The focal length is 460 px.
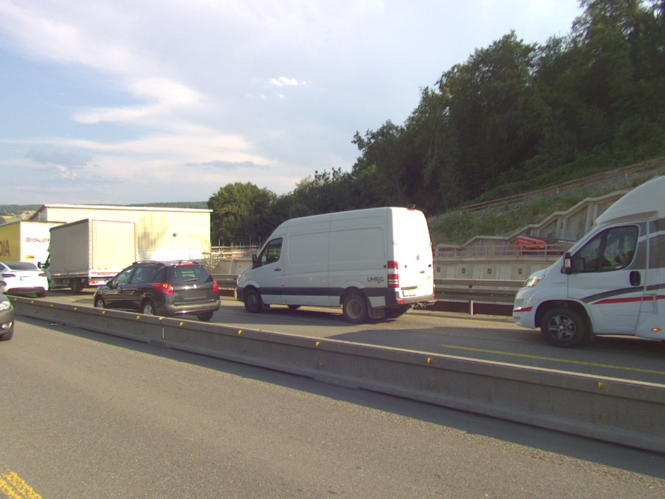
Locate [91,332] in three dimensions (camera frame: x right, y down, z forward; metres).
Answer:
(-5.22, 1.75, 9.68)

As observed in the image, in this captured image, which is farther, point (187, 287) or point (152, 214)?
point (152, 214)

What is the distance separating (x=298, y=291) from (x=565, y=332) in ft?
20.4

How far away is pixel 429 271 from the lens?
11118 mm

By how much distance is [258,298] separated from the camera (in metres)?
12.9

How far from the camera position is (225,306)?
35.1 feet

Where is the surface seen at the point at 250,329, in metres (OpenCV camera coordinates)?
(-1.82, 1.74, 10.08)

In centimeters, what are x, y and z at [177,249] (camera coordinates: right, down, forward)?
(-2459, -7, 7159)

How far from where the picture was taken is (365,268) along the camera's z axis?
10567 millimetres

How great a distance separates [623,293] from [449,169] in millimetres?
74363

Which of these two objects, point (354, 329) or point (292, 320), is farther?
point (292, 320)

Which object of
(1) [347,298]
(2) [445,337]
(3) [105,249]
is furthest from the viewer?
(3) [105,249]

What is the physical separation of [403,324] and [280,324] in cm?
289

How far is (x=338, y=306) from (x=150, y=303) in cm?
436

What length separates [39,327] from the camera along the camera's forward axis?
35.1 ft

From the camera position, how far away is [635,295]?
7.18 m

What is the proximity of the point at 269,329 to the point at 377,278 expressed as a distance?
8.77ft

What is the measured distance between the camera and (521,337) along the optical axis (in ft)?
28.8

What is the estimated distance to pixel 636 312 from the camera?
7214 mm

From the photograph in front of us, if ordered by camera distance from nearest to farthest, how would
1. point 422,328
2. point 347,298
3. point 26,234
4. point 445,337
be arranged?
point 445,337, point 422,328, point 347,298, point 26,234

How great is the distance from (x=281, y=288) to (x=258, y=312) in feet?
4.13

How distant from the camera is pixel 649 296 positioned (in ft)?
23.3

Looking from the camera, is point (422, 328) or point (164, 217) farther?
point (164, 217)
